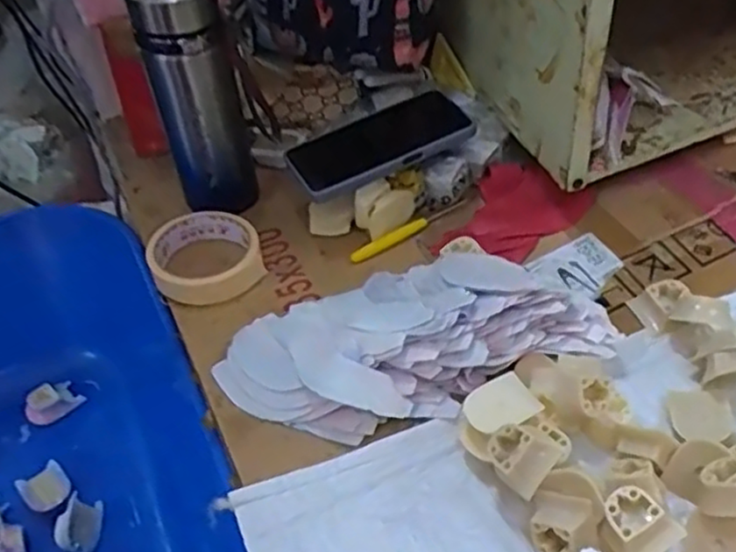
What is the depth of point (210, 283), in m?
0.594
